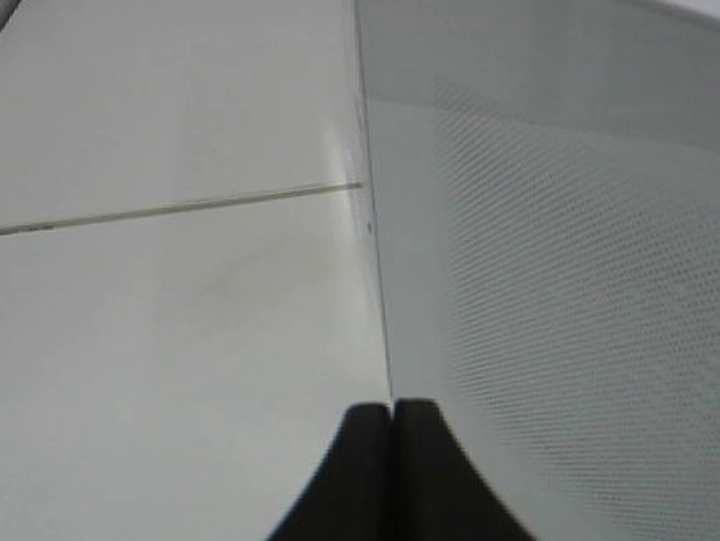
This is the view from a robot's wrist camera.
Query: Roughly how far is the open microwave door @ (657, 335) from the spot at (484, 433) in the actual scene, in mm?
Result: It's about 108 mm.
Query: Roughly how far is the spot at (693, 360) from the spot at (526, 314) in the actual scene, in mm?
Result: It's about 58 mm.
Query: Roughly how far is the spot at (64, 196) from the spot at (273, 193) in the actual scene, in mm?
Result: It's about 146 mm.
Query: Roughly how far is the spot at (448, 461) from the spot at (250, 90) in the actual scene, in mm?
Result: It's about 612 mm.
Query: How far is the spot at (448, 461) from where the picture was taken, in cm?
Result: The depth is 9.7 cm.
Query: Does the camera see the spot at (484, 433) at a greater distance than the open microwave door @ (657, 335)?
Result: Yes
